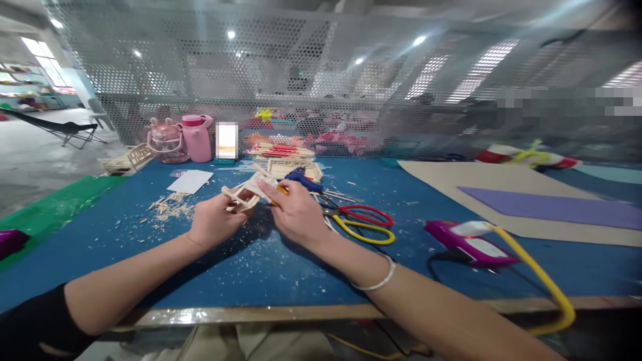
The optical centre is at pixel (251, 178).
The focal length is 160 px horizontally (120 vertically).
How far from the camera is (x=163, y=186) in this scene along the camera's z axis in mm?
439

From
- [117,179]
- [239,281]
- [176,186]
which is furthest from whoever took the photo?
[117,179]

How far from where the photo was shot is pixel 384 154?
2.212ft

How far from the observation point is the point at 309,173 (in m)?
0.513

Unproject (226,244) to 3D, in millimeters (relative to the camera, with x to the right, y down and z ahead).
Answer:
(-45, 156, 283)

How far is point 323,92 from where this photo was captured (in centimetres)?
50.1

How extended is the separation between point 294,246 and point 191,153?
1.626 feet

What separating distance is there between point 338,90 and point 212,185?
0.545 metres

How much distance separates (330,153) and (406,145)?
1.167 ft

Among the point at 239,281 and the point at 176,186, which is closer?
the point at 239,281

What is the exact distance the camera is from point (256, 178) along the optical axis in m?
0.265

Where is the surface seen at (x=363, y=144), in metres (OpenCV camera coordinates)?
(0.495, -0.197, 0.708)

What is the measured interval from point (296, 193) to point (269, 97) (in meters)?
0.470

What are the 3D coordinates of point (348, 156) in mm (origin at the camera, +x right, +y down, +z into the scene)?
(407, -122, 669)

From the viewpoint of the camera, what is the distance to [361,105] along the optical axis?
0.535 meters

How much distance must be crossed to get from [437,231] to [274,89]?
61.9cm

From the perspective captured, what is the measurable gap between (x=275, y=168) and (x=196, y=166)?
0.279 m

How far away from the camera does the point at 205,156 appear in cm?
58.4

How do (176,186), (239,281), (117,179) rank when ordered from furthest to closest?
(117,179), (176,186), (239,281)

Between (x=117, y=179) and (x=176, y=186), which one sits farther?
(x=117, y=179)

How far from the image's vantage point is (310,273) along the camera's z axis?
0.241 meters

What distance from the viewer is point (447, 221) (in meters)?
0.319
